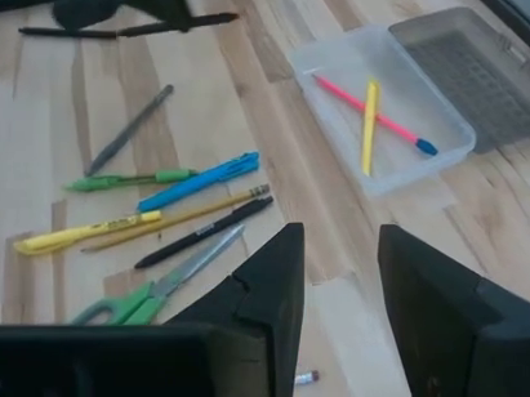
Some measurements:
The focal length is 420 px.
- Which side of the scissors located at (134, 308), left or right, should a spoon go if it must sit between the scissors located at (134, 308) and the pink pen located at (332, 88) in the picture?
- Right.
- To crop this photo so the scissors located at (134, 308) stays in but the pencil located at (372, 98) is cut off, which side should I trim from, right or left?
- Right.
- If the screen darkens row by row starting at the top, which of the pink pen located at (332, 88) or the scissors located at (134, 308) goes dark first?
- The pink pen.
